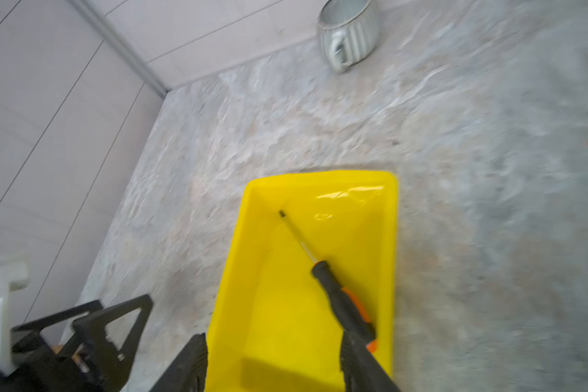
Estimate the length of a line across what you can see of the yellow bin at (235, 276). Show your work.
Actual size ≈ 18.7 cm
Opposite edges: (219, 287), (394, 292)
Size in pixels = √((394 - 219)² + (292 - 287)²) = 175 px
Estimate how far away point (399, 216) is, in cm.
29.0
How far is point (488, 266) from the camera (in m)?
0.236
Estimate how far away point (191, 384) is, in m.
0.073
